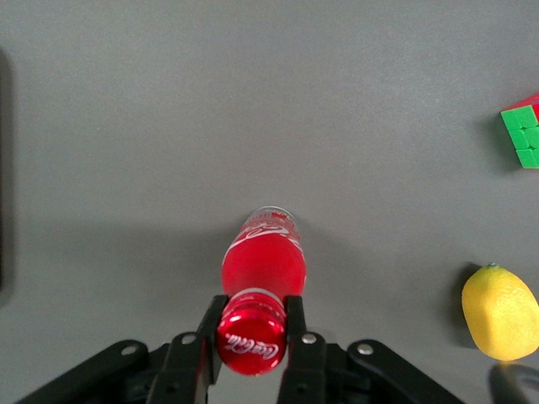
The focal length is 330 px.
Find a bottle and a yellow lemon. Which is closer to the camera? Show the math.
Bottle: at (264, 269), depth ≈ 17.6 cm
Yellow lemon: at (500, 307), depth ≈ 26.7 cm
Depths: 17.6 < 26.7
Closer: bottle
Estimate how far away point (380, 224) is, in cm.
30.4
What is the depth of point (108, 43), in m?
0.290
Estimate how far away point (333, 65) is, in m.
0.289
